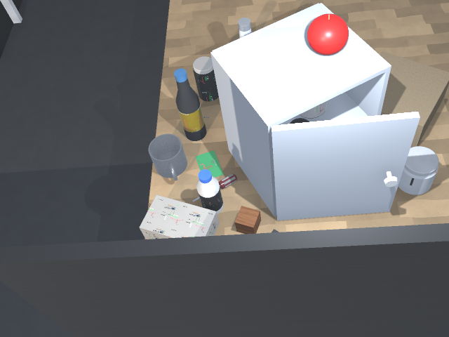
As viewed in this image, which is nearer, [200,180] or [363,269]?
[363,269]

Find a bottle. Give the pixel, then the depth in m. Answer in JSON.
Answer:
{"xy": [209, 192], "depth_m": 1.118}

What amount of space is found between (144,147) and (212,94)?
834 mm

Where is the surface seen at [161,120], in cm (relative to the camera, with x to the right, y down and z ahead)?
(-18.4, -13.9, 140.0)

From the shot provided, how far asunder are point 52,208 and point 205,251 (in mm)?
1663

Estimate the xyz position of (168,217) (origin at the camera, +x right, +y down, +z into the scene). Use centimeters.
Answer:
(-13.2, 11.7, 114.2)

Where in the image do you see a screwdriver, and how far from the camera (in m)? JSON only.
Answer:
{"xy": [225, 182], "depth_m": 1.225}

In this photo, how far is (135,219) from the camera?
6.386 ft

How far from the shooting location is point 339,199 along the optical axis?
3.583 feet

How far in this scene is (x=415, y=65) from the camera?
1276mm

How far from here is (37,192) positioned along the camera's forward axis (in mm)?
2081

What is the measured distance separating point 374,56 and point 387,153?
0.195 metres

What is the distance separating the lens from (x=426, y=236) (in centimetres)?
49.6

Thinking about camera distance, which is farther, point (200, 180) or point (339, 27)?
point (200, 180)

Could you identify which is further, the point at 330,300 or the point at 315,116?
the point at 315,116

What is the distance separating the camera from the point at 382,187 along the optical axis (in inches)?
41.64

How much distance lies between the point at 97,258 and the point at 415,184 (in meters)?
0.838

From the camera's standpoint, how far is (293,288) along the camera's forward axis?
59.9 cm

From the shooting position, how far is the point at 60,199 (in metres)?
2.045
